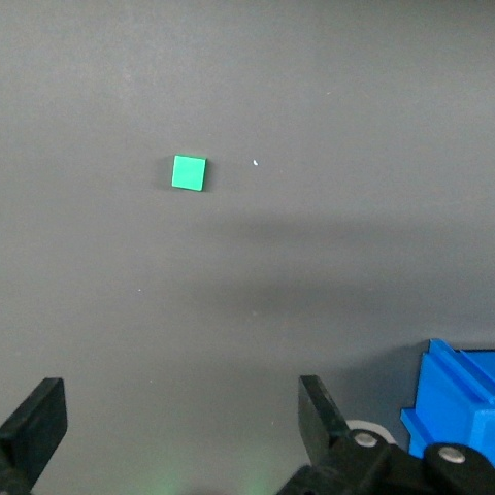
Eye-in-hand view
forward gap from the jaw tips along the gripper's pointing direction to the green cube at 189,172 = 318 mm
the green cube at 189,172 vertical displacement from TCP boresight, wrist camera = up: 128 mm
